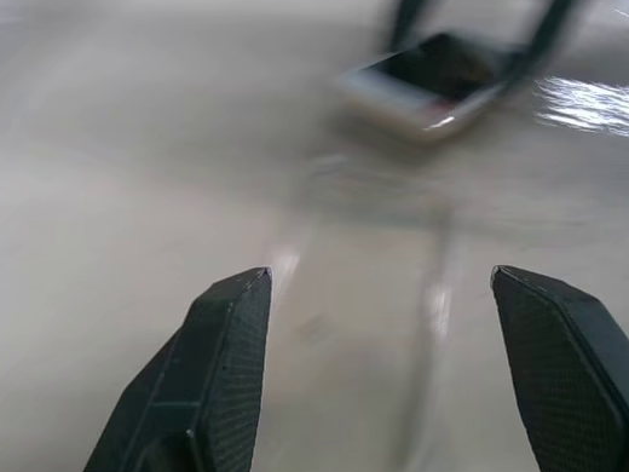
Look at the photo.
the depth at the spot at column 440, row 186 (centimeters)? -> 20 centimeters
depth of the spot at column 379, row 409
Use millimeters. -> 133 millimeters
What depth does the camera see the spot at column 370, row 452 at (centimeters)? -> 12 centimeters
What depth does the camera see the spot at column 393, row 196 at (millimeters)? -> 195 millimeters
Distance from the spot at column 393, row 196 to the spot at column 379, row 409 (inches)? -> 4 inches
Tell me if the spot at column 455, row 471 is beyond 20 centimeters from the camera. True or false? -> false
